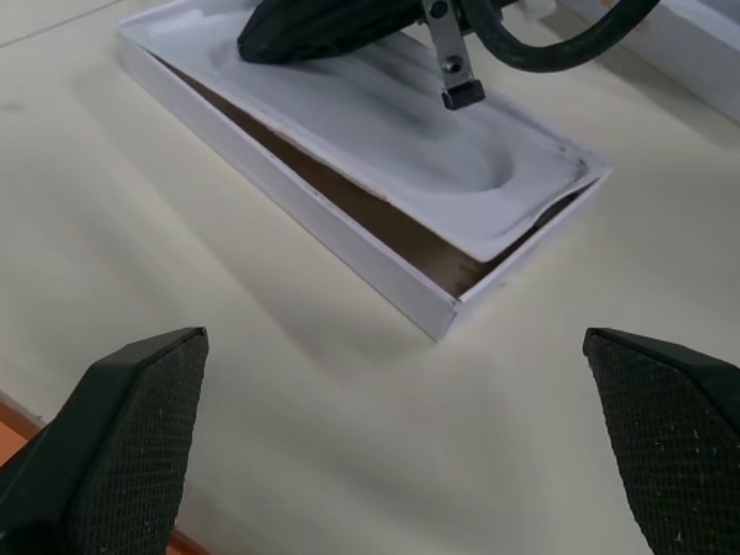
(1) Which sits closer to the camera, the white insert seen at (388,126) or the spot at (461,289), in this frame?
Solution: The spot at (461,289) is nearer the lens.
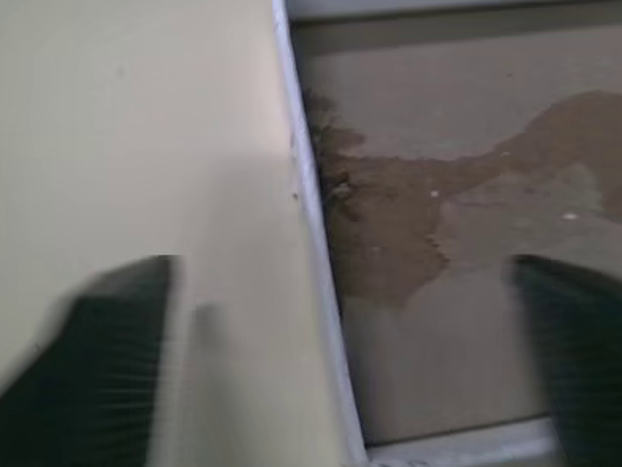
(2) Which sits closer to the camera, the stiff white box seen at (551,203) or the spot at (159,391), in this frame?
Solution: The spot at (159,391) is nearer the lens.
